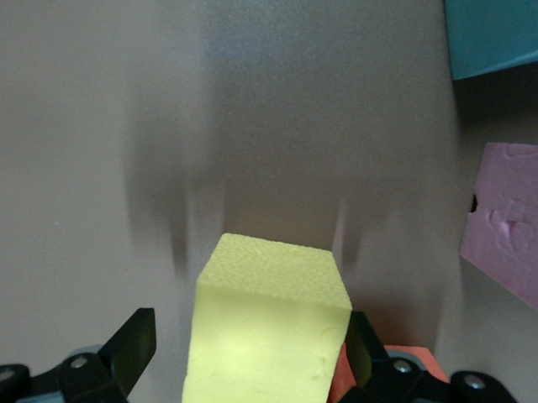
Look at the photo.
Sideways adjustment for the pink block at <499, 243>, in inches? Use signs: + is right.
4.5
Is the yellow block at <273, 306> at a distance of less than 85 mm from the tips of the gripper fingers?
yes
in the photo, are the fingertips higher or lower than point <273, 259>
lower
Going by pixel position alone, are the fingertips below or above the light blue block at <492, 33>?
below
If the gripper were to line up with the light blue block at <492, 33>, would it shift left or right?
right
